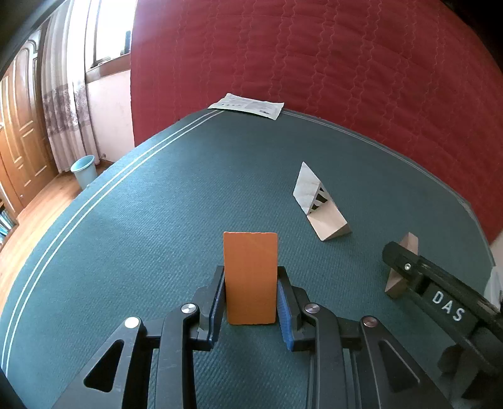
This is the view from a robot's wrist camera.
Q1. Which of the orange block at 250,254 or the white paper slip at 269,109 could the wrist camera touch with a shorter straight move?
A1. The orange block

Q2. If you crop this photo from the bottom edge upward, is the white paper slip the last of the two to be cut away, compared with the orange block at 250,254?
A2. Yes

